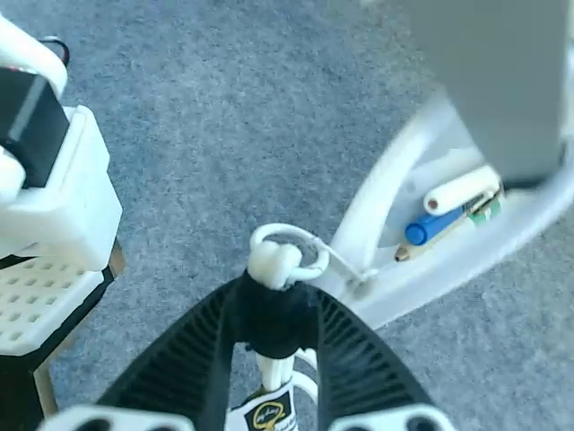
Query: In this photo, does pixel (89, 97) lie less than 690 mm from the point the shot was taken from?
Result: yes
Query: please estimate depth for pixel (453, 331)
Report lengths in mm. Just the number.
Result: 256
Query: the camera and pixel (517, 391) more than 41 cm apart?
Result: no
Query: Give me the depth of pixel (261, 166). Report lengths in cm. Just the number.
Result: 29.3
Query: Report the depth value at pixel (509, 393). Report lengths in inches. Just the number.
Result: 9.5
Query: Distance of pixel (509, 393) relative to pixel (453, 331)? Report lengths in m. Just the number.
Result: 0.046
